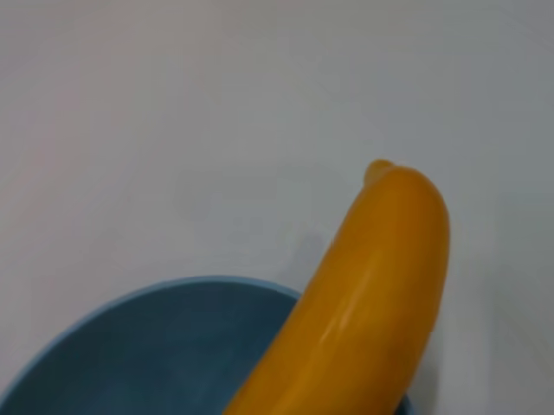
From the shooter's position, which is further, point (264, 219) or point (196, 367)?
point (264, 219)

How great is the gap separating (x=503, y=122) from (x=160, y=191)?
22.2cm

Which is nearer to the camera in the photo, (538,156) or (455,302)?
(455,302)

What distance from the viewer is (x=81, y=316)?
0.966 feet

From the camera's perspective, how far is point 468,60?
1.212 feet

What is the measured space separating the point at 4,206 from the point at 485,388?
1.035 feet

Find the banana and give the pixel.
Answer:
(372, 295)

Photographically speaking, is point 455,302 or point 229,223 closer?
point 455,302

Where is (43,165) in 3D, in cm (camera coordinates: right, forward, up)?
(-17.1, 37.8, 3.1)

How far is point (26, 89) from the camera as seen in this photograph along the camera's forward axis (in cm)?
44.2

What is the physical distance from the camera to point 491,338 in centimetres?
24.8

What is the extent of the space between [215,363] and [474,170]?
0.604 feet

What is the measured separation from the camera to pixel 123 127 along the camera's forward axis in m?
0.390

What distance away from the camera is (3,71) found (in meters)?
0.465

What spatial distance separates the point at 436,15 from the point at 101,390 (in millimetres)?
349

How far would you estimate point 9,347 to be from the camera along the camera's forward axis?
0.949 feet

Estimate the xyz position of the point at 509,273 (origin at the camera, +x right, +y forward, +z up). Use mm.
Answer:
(115, 267, -33)

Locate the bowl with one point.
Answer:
(131, 347)

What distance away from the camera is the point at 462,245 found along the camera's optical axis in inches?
11.07
